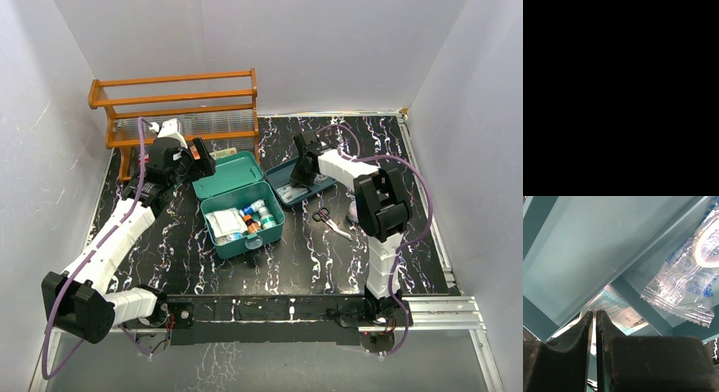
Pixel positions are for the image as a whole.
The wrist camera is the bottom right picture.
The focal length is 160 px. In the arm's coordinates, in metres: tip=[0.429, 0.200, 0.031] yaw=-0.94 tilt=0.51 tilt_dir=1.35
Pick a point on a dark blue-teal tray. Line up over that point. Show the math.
Dark blue-teal tray: at (579, 249)
Spot straight below the gripper: (597, 309)
Offset right in the image ~ -0.018 m
Offset up in the image ~ 0.054 m
Image right, in the arm's axes = (cos(yaw), sin(yaw)) = (cos(-0.94), sin(-0.94)) = (0.590, -0.808)
Image up, in the arm's axes = (-sin(yaw), cos(yaw)) = (0.808, 0.590)
Move = offset right * image right + offset up * image up = -0.018 * (0.590, -0.808) + 0.054 * (0.808, 0.590) = (0.033, 0.046) m
Target = tip + move = (0.429, 0.200) + (0.033, 0.046) = (0.462, 0.246) m
Distance to move = sqrt(0.033**2 + 0.046**2) = 0.057 m
Lined up before moving (within 0.02 m)? 0.057 >= 0.02, so no
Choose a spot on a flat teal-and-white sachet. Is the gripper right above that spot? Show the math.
Flat teal-and-white sachet: at (623, 312)
Spot straight below the gripper: (597, 309)
Offset right in the image ~ 0.025 m
Offset up in the image ~ 0.002 m
Image right, in the arm's axes = (cos(yaw), sin(yaw)) = (cos(-0.94), sin(-0.94)) = (0.590, -0.808)
Image up, in the arm's axes = (-sin(yaw), cos(yaw)) = (0.808, 0.590)
Move = offset right * image right + offset up * image up = 0.025 * (0.590, -0.808) + 0.002 * (0.808, 0.590) = (0.016, -0.019) m
Target = tip + move = (0.429, 0.200) + (0.016, -0.019) = (0.445, 0.181) m
Distance to move = sqrt(0.016**2 + (-0.019)**2) = 0.025 m
Lined up (within 0.02 m)? 0.025 >= 0.02, so no
